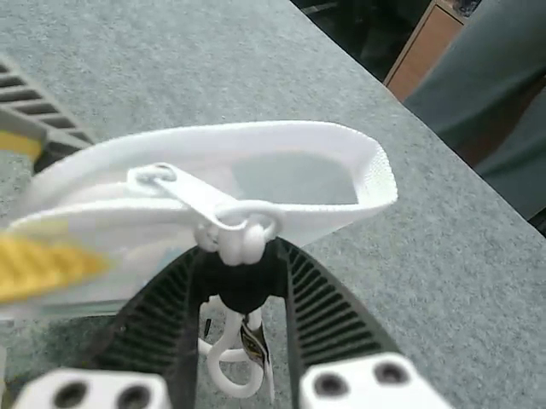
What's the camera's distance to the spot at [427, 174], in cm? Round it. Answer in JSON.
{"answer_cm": 44}

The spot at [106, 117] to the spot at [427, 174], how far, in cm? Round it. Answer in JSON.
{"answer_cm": 34}

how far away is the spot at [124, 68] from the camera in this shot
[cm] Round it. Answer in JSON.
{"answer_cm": 42}

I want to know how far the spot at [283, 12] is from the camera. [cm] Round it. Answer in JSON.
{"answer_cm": 56}

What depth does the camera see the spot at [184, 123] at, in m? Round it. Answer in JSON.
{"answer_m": 0.40}

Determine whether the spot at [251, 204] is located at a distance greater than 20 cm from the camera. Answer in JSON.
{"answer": false}

